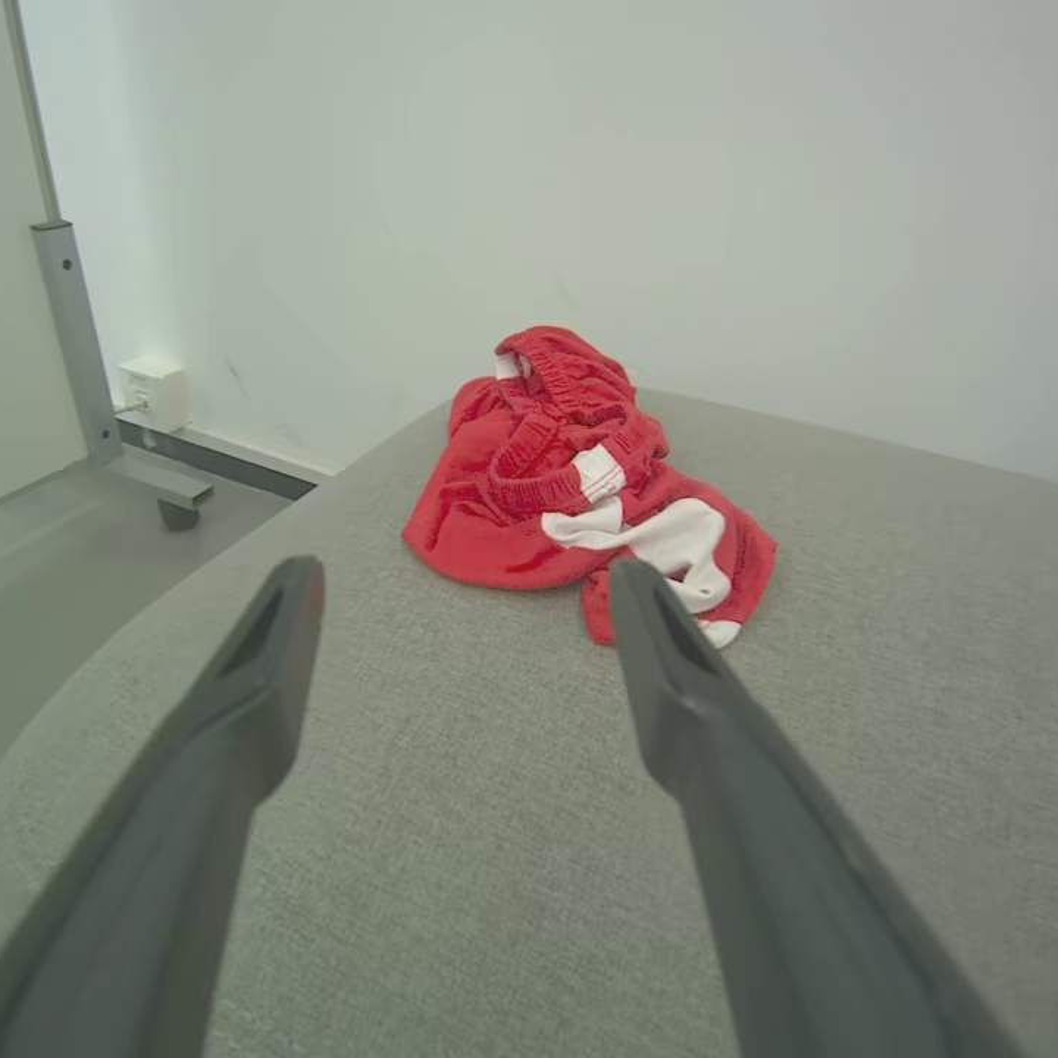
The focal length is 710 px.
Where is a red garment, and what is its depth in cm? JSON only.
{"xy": [553, 490], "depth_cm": 31.8}
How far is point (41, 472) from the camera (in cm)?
91.1
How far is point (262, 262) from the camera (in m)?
0.868
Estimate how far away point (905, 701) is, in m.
0.260
